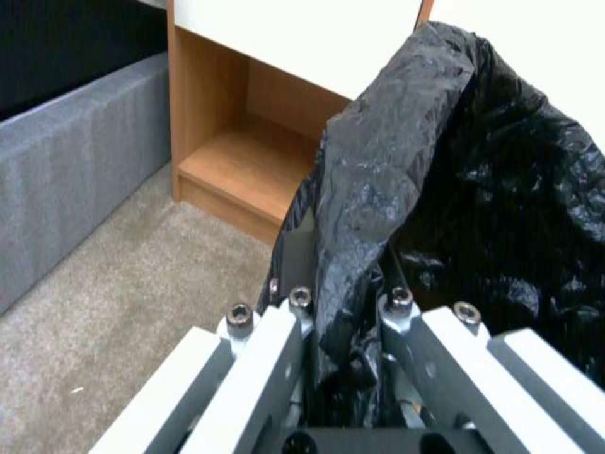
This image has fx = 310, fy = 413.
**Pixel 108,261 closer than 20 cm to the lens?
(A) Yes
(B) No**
(B) No

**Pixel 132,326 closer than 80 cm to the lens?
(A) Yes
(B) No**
(A) Yes

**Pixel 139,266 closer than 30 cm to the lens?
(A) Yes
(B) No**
(B) No

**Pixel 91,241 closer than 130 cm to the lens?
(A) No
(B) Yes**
(B) Yes

